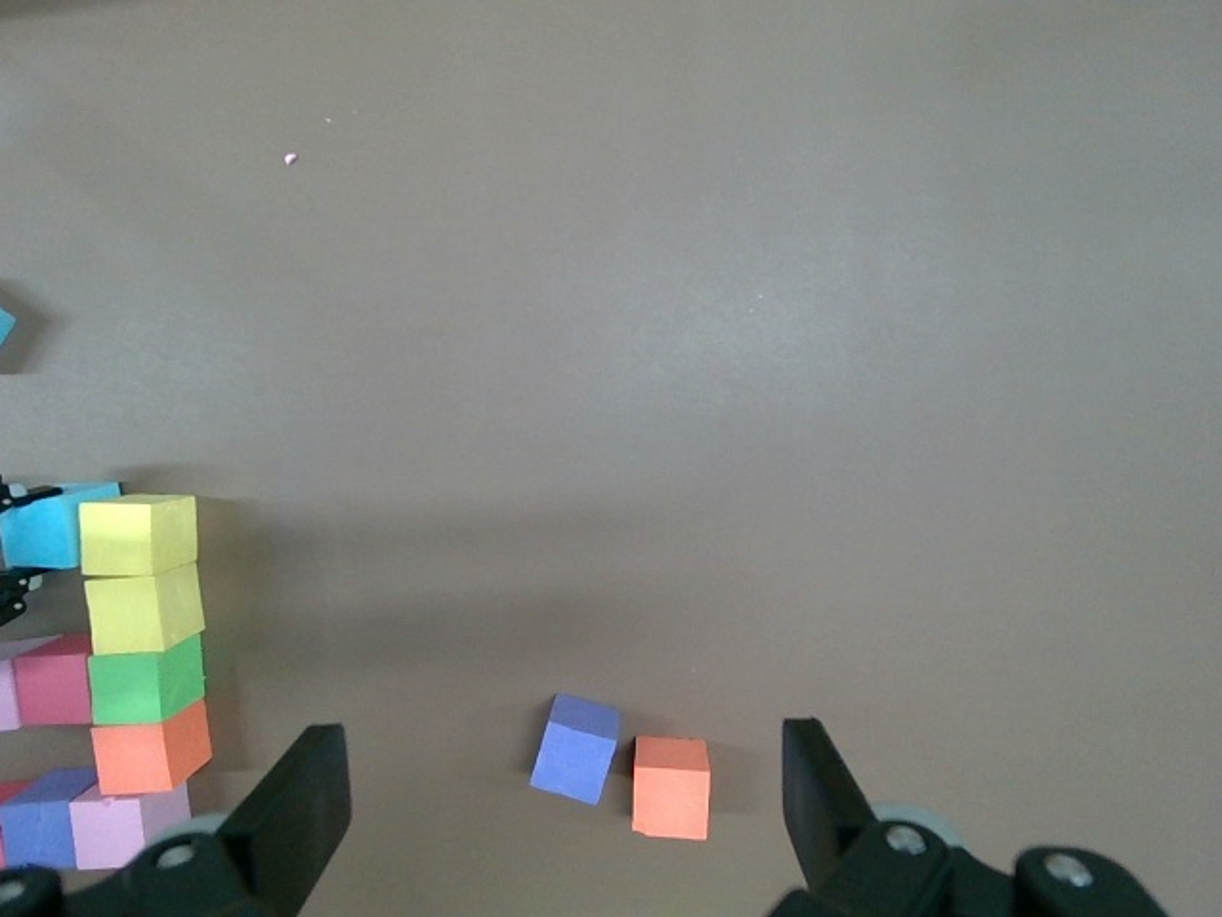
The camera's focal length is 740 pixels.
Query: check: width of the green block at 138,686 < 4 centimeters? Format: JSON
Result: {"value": false}
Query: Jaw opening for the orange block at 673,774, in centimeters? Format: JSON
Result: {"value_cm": 6.1}
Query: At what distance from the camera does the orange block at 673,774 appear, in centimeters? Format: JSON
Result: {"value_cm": 60.2}
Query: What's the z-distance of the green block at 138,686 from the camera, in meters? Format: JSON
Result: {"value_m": 0.600}
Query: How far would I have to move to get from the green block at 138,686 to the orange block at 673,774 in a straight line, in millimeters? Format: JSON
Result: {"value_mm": 444}
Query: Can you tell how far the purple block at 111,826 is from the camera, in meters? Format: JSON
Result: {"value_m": 0.607}
